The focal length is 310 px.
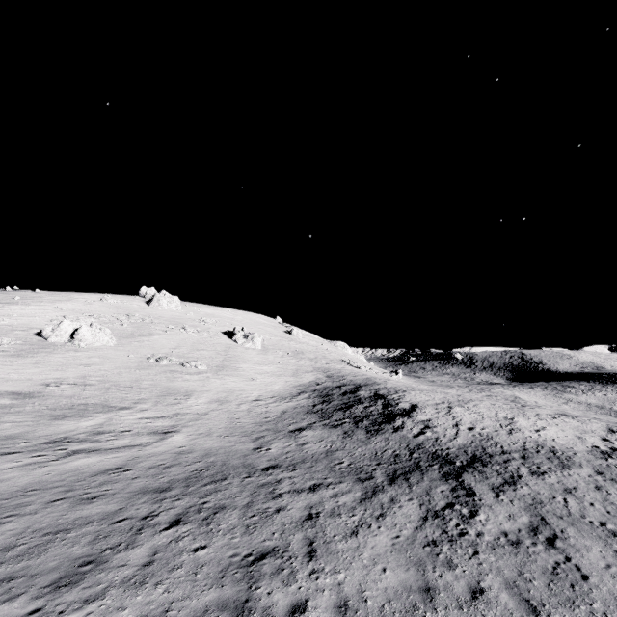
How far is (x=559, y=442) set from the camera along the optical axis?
1698 cm

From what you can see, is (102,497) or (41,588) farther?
(102,497)

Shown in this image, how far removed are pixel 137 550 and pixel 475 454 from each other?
14925 mm

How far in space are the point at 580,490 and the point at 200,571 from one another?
1373 cm

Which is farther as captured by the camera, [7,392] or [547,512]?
[7,392]

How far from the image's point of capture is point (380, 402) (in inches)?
1087

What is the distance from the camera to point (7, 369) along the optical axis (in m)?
25.8

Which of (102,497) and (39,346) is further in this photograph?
(39,346)

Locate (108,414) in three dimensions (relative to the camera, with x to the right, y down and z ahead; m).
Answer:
(-13.71, 7.23, 21.14)

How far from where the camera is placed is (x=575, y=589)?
7.11m

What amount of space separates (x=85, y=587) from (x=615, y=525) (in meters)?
14.7

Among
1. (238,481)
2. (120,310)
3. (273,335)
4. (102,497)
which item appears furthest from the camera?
(273,335)

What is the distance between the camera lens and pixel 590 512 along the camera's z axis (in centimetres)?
1032

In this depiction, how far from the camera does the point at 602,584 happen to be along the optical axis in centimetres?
724

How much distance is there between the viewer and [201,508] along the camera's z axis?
33.8ft

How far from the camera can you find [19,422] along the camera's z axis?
17.9 m

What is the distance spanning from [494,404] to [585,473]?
15.7 m

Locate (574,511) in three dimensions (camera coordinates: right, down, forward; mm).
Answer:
(8939, 6830, 10383)

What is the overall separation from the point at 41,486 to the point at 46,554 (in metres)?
5.01

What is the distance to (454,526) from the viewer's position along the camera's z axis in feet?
31.4

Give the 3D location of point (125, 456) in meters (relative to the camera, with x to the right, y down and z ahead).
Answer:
(-8.84, 7.16, 14.93)

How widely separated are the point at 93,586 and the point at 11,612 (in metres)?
1.35

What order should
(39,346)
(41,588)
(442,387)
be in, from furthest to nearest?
1. (442,387)
2. (39,346)
3. (41,588)
